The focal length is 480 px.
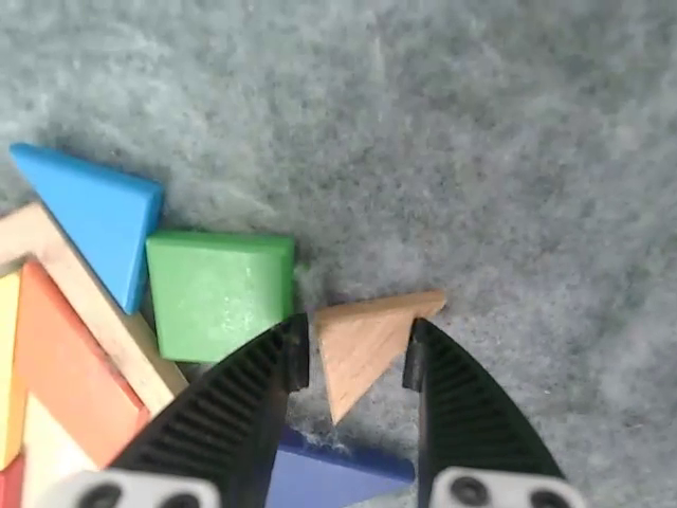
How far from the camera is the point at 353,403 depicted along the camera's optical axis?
0.15 meters

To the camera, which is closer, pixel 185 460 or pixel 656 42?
pixel 185 460

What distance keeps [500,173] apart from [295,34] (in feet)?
0.19

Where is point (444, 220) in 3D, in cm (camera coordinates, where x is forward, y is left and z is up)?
(12.2, -2.8, 0.7)

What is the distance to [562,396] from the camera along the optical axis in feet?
0.46

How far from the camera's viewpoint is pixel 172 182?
12.1 centimetres

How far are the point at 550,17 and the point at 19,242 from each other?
13.3 centimetres

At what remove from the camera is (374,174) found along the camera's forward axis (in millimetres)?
117

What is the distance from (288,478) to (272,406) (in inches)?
2.40

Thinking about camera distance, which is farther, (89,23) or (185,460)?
(89,23)

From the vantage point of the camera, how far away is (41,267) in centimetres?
12.3

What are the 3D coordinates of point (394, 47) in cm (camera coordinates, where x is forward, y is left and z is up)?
(10.6, -1.3, 4.4)

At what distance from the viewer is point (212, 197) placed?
0.12 metres

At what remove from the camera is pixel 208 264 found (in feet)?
0.40

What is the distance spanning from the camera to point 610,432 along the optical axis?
0.14 metres

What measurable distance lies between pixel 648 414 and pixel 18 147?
182 mm

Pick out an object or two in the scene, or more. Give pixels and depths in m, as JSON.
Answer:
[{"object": "green square", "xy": [220, 291], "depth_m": 0.123}, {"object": "wood triangle", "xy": [369, 327], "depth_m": 0.125}, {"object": "blue triangle", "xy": [101, 212], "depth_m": 0.115}]

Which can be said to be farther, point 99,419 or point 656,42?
point 99,419
